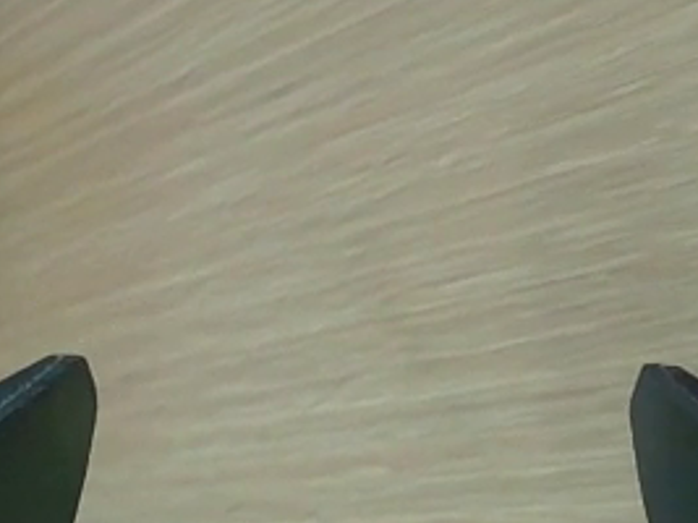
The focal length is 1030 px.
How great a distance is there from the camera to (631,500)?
38.8cm

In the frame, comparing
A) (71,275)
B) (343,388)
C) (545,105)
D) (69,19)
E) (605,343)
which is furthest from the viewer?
(69,19)

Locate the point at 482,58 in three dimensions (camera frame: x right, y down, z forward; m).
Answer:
(0.061, -0.092, 0.463)

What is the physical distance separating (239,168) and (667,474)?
1.474ft

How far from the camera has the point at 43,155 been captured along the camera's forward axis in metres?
0.697

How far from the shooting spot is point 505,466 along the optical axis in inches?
16.80

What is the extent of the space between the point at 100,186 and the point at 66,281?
0.213 feet

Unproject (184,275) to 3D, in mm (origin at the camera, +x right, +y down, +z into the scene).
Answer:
(-93, 8, 581)

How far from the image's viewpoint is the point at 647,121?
405 millimetres

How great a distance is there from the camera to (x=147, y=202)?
24.12 inches

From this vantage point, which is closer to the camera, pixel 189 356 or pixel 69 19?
pixel 189 356

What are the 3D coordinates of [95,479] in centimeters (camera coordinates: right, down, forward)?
(-15.0, 13.0, 61.2)

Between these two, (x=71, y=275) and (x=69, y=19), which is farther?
(x=69, y=19)

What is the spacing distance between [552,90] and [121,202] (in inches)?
11.84

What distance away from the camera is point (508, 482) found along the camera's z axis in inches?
16.76

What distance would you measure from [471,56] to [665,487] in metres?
0.357

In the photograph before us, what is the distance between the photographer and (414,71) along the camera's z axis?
489mm

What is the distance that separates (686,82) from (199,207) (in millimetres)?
286

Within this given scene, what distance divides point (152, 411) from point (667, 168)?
32.5 cm

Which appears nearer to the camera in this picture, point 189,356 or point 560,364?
point 560,364

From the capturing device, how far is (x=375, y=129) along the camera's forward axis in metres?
0.500

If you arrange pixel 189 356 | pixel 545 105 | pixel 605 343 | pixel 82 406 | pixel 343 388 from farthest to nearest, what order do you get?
pixel 189 356 > pixel 343 388 > pixel 545 105 > pixel 605 343 > pixel 82 406

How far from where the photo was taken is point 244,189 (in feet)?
1.833
